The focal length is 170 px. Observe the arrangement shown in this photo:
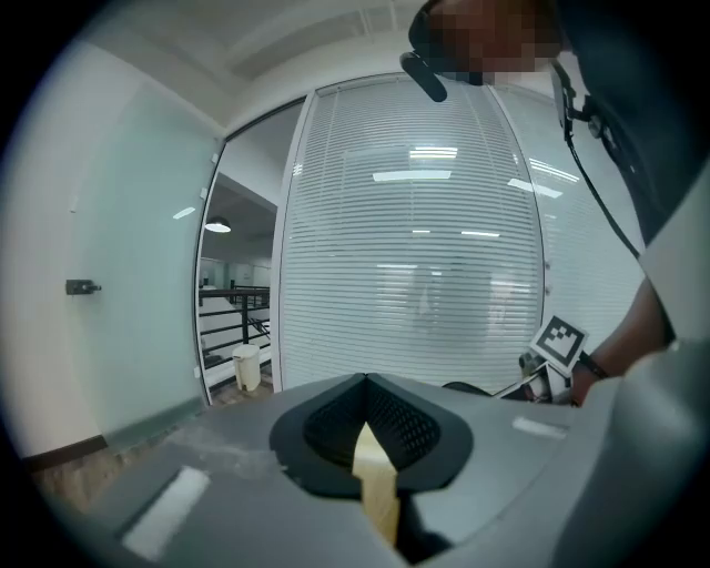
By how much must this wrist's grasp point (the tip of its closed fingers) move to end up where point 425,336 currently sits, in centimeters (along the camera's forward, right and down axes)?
(47.5, 24.9, 14.0)

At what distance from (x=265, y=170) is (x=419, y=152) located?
1.99 metres

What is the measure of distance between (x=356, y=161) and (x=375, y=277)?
1.769ft

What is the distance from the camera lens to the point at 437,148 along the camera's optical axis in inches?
22.35

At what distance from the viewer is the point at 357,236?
654 millimetres

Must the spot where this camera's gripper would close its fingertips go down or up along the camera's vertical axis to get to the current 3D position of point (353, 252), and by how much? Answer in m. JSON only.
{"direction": "up", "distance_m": 0.184}

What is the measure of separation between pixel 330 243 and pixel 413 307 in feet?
1.38

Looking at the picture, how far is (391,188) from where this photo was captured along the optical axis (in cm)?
62.1

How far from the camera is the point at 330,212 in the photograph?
0.68 meters

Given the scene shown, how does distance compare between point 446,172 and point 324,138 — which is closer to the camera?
point 446,172

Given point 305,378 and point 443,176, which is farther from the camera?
point 305,378

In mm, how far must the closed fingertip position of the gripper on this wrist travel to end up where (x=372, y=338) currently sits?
550

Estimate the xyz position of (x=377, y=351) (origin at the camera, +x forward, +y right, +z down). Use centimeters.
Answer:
(62.8, 8.3, 26.0)

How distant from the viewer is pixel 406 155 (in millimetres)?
603

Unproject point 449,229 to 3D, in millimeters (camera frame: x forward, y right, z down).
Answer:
(566, 351, -211)

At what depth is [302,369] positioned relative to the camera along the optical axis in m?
0.71

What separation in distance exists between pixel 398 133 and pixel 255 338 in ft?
8.35

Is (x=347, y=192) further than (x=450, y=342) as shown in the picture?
Yes

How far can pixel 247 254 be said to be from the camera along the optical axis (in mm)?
2614

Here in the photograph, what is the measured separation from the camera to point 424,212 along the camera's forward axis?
1.935ft

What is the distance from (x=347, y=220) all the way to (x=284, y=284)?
15.77 inches

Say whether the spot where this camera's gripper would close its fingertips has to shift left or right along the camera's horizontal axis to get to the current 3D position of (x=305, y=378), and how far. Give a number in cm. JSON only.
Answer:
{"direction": "left", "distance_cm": 24.5}

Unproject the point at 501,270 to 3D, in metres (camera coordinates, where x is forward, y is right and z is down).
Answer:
(0.513, 0.547, -0.056)

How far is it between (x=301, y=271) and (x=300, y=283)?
0.176 feet

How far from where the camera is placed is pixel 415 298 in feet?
1.96
